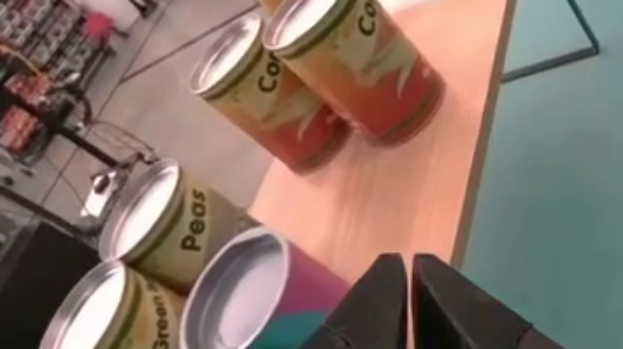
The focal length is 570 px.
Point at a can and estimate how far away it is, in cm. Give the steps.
Location: (337, 39)
Endpoints: (318, 94), (395, 27)
Apparent size = √((395 - 318)² + (94 - 27)²) = 102 px
Physical size ≈ 6.0 cm
Distance = focal length × physical size / apparent size = 570 × 6.0 / 102 = 33.5 cm
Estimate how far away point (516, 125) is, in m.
0.518
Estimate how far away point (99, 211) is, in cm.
318.3
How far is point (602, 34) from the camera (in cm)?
51.1
